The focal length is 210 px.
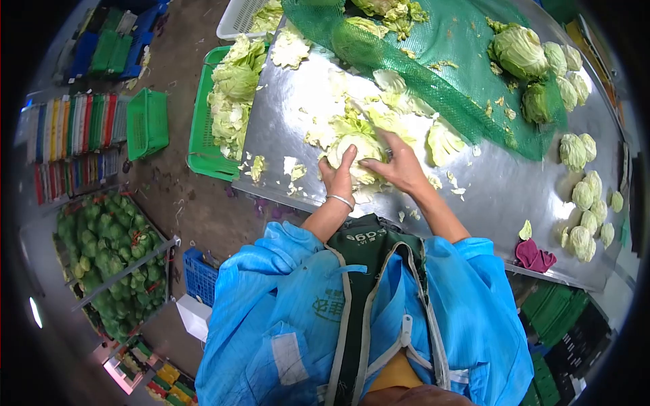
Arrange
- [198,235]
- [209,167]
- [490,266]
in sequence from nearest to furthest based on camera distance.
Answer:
[490,266] → [209,167] → [198,235]

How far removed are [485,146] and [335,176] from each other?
1.375 ft

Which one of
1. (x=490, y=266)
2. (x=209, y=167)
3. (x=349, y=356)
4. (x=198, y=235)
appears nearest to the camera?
(x=349, y=356)

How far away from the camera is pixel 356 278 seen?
9.30 inches

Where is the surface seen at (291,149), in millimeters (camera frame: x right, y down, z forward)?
(-93, -142, 520)

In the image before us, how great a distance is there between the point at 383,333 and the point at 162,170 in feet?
6.53

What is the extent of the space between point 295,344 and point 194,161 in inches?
35.55

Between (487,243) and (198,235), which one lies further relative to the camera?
(198,235)

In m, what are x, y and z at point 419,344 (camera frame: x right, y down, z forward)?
(0.092, 0.139, 0.158)

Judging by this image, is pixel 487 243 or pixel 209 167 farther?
pixel 209 167

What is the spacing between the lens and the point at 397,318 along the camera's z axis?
0.567ft

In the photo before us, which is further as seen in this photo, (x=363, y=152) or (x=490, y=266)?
(x=363, y=152)

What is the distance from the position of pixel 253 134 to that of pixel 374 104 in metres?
0.32

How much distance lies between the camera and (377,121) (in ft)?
1.45

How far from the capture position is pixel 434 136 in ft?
1.40

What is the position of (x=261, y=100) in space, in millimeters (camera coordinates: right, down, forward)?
(-175, -276, 483)

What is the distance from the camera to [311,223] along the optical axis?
371 millimetres

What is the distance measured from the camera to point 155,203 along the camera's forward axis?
1.52 m

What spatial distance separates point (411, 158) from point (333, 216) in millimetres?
172

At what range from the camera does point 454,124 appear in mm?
391

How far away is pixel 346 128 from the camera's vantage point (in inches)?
17.43

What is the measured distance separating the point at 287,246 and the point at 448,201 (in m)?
0.42

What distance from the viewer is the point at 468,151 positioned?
43.1 centimetres
